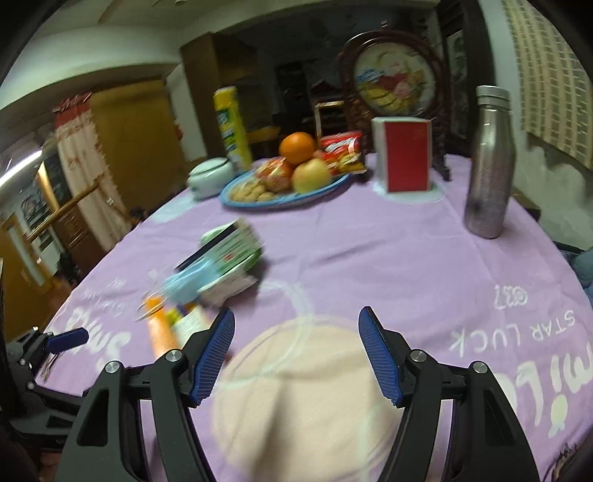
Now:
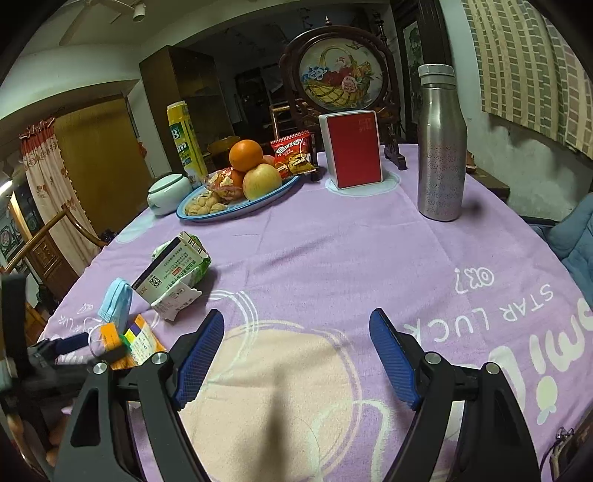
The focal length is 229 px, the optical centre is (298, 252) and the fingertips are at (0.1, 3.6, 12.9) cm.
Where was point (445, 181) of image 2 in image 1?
[492, 200]
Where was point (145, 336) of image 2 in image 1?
[194, 318]
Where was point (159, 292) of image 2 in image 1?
[210, 276]
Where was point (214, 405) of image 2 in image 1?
[262, 397]
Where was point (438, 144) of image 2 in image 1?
[489, 164]
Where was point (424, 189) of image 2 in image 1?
[472, 205]
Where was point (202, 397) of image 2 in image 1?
[247, 389]
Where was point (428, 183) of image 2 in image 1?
[476, 200]
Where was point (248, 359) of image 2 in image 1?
[302, 352]
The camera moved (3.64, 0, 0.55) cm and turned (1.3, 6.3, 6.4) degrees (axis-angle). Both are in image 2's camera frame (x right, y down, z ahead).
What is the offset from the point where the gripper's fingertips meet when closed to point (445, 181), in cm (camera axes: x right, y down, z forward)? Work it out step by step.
Same point in image 1: (492, 200)
Lens distortion: too large to triangulate
Estimated depth ≈ 24.6 cm
Right of the camera ≈ 19.5 cm
Down from the camera ≈ -9.4 cm
From the fingertips = (right, down, depth) − fingertips = (19.5, -9.4, 24.6) − (0.1, 3.6, 12.9) = (19.4, -13.0, 11.7) cm
Is that point where the fingertips would close? no
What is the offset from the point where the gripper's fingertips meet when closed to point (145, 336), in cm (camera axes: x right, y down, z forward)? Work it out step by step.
Same point in image 1: (194, 318)
Lens distortion: too large to triangulate
Estimated depth ≈ 19.7 cm
Right of the camera ≈ -16.6 cm
Down from the camera ≈ 9.2 cm
From the fingertips = (right, down, depth) − fingertips = (-16.6, 9.2, 19.7) − (0.1, 3.6, 12.9) = (-16.7, 5.6, 6.8) cm
Is that point where the fingertips would close? no
